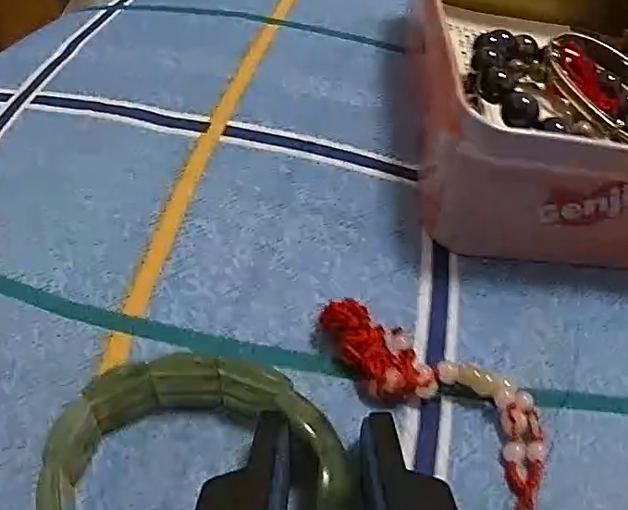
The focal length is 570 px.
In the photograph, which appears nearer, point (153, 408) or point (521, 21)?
point (153, 408)

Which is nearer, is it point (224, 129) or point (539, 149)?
point (539, 149)

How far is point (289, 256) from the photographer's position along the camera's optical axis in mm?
159

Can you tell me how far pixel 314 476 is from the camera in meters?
0.12

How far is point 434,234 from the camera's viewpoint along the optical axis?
0.546ft

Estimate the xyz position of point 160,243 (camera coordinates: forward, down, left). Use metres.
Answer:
(0.157, -0.003, 0.043)

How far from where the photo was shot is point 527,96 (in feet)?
0.59

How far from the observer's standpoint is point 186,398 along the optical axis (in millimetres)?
127

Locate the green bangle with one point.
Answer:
(83, 448)

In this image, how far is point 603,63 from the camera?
0.22 meters

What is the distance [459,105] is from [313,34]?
11.6 centimetres

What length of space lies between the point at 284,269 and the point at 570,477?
0.09 meters

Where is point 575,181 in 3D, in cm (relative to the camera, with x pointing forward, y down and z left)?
(14.0, -2.0, -6.9)

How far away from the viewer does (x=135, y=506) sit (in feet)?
0.36

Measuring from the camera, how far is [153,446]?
4.73 inches

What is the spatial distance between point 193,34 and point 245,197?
0.10 meters

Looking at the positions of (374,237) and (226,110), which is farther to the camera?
(226,110)

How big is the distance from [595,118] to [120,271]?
0.17 meters
